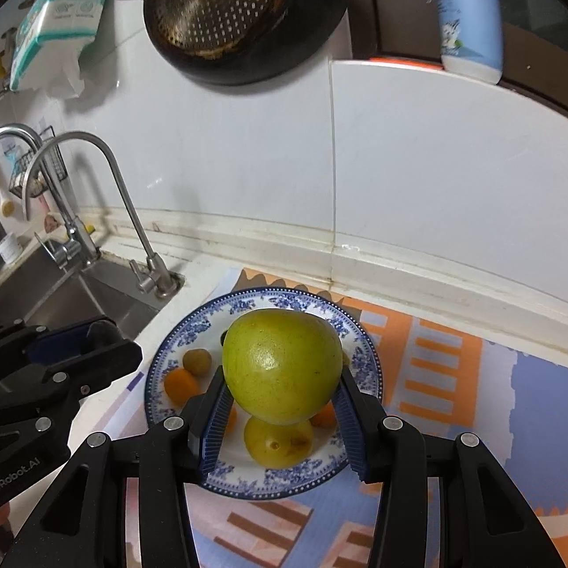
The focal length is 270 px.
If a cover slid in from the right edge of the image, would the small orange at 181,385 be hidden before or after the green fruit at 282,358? after
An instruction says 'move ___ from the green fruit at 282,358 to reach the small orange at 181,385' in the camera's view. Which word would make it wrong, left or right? right
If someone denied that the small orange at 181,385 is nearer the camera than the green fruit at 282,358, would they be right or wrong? right
